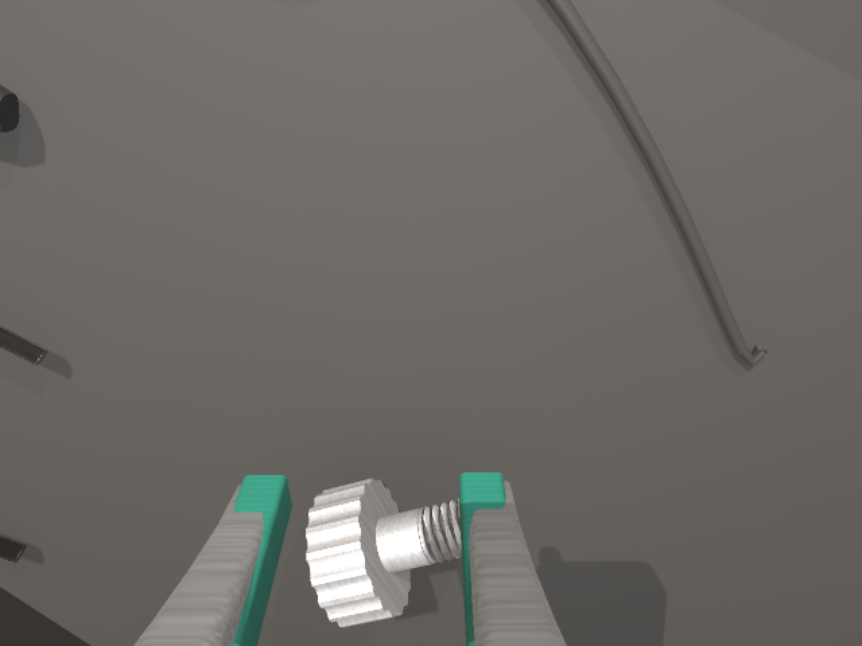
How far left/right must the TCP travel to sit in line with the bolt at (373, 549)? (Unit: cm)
Left: 1.1 cm.
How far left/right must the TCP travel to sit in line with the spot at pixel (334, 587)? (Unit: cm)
Left: 2.3 cm.
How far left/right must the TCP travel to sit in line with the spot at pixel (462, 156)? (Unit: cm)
Right: 1.7 cm.
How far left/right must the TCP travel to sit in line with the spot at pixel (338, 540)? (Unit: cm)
Left: 2.2 cm.
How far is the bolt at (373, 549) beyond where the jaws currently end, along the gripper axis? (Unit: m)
About 0.074 m.
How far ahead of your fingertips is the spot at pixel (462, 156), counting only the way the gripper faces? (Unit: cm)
About 10.6 cm.
